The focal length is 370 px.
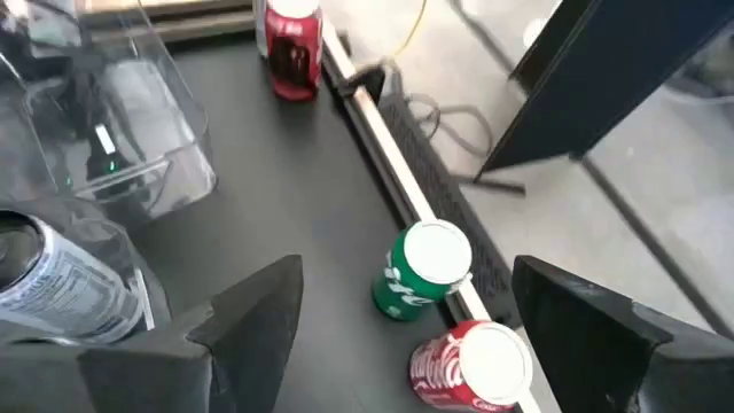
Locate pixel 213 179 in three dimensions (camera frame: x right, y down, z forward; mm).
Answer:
(-174, -30, 402)

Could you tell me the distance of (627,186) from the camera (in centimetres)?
163.2

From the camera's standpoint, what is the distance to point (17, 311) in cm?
20.7

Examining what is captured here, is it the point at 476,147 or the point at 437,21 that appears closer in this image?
the point at 476,147

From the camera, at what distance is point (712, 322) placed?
139.9 cm

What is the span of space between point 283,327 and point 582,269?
1.53 meters

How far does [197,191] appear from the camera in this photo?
1.291 feet

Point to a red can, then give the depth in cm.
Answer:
(470, 366), 25.8 cm

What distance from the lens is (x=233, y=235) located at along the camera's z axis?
396 mm

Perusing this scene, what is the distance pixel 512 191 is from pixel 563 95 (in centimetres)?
45.0

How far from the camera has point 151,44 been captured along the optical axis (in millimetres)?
434

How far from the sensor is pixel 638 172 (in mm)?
1687

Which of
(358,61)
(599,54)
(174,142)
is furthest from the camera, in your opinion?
(358,61)

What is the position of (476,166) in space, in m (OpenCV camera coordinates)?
(0.428, -0.167, 1.539)

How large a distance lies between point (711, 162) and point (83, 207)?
96.97 inches

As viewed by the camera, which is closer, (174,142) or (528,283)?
(528,283)

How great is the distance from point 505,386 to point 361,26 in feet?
6.21

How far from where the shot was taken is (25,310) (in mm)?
209
